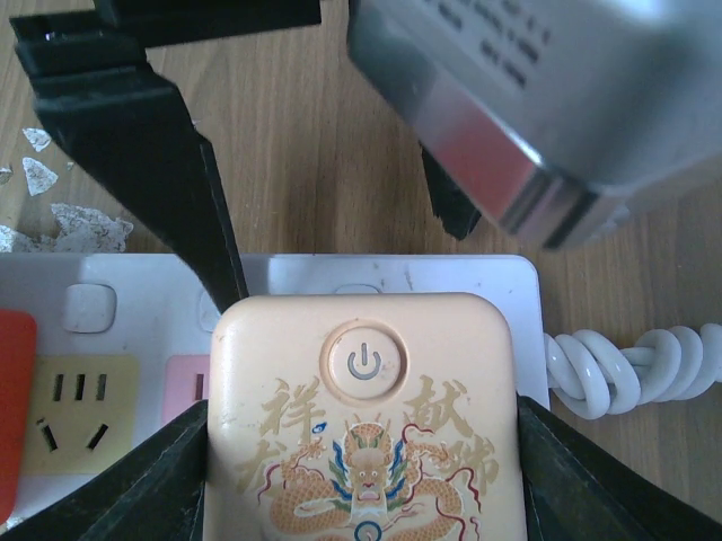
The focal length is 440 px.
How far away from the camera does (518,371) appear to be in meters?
0.14

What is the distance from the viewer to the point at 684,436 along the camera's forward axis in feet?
0.55

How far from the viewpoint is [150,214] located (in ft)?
0.28

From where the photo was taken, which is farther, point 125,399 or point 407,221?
point 407,221

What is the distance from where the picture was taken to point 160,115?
2.81 inches

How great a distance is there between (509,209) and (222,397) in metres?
0.06

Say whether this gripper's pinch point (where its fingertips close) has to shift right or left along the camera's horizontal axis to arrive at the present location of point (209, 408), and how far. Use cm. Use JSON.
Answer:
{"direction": "left", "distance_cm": 2.8}

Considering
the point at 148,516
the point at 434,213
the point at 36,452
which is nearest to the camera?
the point at 148,516

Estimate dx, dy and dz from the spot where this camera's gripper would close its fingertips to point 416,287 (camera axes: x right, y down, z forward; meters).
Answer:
(0.017, -0.028, 0.047)

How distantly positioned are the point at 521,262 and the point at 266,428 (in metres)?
0.10

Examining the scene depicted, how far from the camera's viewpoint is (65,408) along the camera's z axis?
129 millimetres

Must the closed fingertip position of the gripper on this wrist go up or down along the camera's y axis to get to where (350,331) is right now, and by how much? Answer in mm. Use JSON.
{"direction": "up", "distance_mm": 22}

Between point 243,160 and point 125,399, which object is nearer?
point 125,399

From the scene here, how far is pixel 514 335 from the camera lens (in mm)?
141

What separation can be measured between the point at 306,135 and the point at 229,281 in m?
0.10

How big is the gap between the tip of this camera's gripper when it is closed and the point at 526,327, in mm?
71

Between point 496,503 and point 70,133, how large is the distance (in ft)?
0.30

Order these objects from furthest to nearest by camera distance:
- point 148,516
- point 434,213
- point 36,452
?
point 434,213
point 36,452
point 148,516

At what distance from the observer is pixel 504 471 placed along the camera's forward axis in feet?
0.26

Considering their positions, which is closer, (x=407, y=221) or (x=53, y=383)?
(x=53, y=383)

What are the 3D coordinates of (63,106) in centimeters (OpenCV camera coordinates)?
(-4.5, -2.5, 6.5)

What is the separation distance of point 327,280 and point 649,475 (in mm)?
141

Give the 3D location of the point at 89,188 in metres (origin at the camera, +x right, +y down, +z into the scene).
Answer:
(-0.110, -0.034, 0.176)

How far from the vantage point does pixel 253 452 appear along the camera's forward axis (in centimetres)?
7.5

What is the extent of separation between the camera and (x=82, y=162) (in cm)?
7.1

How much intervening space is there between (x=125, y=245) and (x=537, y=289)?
0.15 metres

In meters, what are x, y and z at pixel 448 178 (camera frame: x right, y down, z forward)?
(0.030, -0.033, 0.156)
